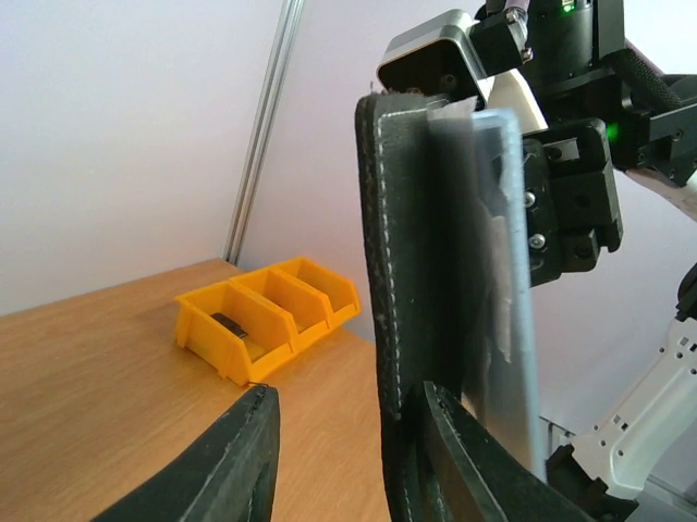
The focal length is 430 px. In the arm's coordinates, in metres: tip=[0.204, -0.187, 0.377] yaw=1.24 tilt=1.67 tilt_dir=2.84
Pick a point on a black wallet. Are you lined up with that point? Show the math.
Black wallet: at (403, 250)
Spot straight below the gripper: (348, 408)
Gap right in the picture ≈ 0.002 m
Gap up in the picture ≈ 0.012 m
Picture right, in the arm's axes = (cos(yaw), sin(yaw)) = (cos(1.24), sin(1.24)) = (0.325, 0.946)
Picture up, in the arm's axes = (-sin(yaw), cos(yaw)) = (-0.946, 0.325)
Move = gap right × picture right + gap up × picture up = 0.002 × (0.325, 0.946) + 0.012 × (-0.946, 0.325) = (-0.011, 0.006) m
New position = tip + move = (0.204, -0.187) + (-0.011, 0.006) = (0.193, -0.181) m
Length of the move = √((-0.011)² + 0.006²) = 0.013 m
Lined up (within 0.02 m)? 0.013 < 0.02, so yes
